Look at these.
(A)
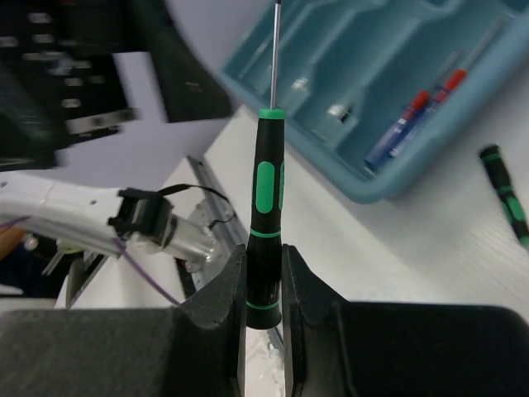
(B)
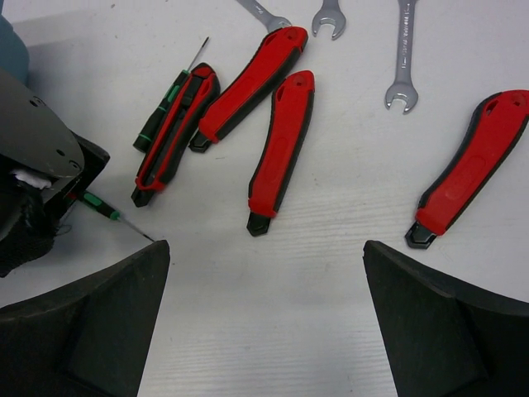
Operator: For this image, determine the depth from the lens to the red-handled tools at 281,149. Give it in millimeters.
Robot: 290 mm
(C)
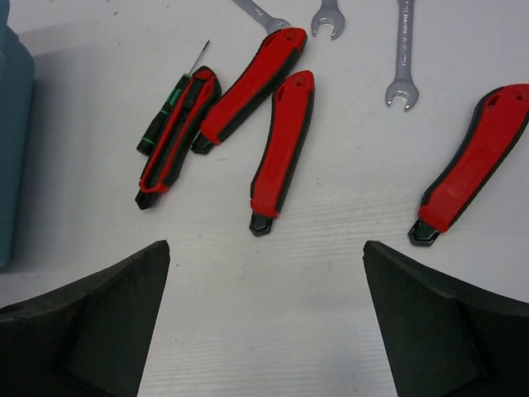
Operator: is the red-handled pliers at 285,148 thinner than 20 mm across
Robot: nope
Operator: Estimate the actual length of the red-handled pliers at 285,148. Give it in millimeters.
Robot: 157 mm
